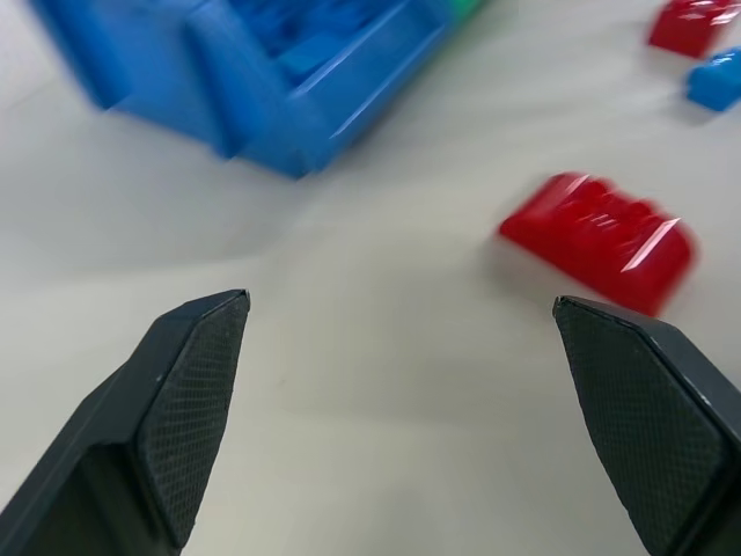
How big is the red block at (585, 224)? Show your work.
Real size ~ 5.7 cm
Endpoints: (535, 194), (679, 280)
Apparent size = sqrt((679 - 535)**2 + (280 - 194)**2) = 168 px
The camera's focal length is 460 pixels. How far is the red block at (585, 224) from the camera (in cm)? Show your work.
Depth = focal length * real size / apparent size = 460 * 5.7 / 168 = 15.6 cm
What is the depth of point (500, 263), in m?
0.165
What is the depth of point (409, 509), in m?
0.104
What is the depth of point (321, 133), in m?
0.179
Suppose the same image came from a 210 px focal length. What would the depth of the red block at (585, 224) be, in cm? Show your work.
Depth = focal length * real size / apparent size = 210 * 5.7 / 168 = 7.1 cm
